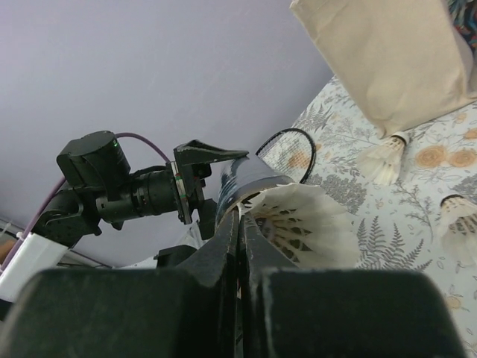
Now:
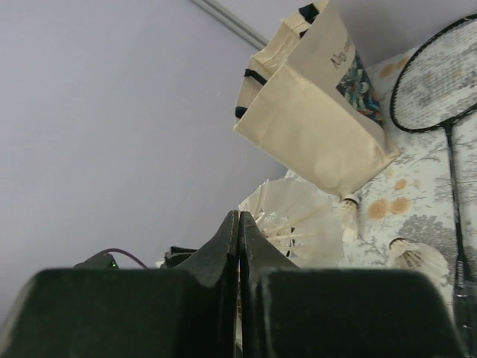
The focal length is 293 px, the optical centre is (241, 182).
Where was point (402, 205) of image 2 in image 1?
[467, 158]
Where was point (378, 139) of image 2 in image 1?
[467, 69]
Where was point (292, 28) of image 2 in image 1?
out of view
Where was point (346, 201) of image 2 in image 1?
[394, 138]
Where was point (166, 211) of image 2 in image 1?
[174, 104]
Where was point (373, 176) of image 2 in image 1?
[437, 117]
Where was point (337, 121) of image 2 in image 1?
[426, 32]
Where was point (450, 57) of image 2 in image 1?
out of view
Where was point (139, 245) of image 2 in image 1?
[138, 135]
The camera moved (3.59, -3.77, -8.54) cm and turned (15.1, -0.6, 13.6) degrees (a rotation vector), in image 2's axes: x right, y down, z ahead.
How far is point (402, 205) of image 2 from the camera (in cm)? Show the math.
In image 1: (467, 158)
Lens distortion: small
With the camera's turn undone = (467, 158) rotated by (-15.1, 0.6, -13.6) degrees = (467, 182)
Disparity in x = 467 − 402 = 65 px
Pixels from centre = 467 − 241 = 226 px
Depth = (focal length × move right − pixels from centre × move ahead) ÷ disparity = (293 × 3.59 − 226 × (-8.54)) ÷ 65 = (1051.87 − (-1930.04)) ÷ 65 = 2981.91 ÷ 65 = 45.9 cm
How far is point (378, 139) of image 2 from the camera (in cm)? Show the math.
In image 1: (467, 69)
Lens distortion: small
With the camera's turn undone = (467, 69) rotated by (-15.1, 0.6, -13.6) degrees = (431, 105)
Disparity in x = 431 − 378 = 53 px
Pixels from centre = 431 − 241 = 190 px
Depth = (focal length × move right − pixels from centre × move ahead) ÷ disparity = (293 × 3.59 − 190 × (-8.54)) ÷ 53 = (1051.87 − (-1622.6)) ÷ 53 = 2674.47 ÷ 53 = 50.5 cm
